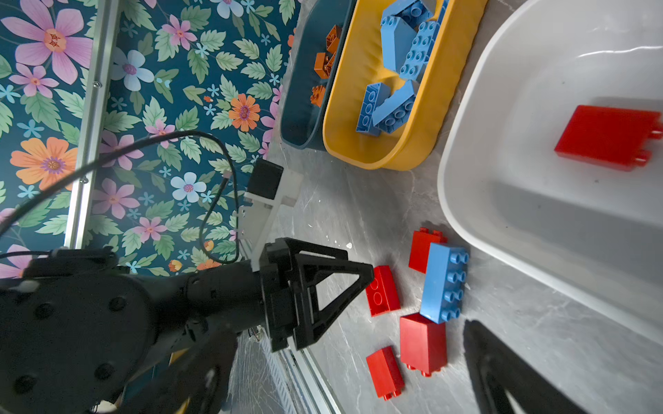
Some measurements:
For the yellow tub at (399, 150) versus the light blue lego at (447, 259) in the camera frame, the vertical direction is up.
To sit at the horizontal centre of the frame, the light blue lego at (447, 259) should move left.
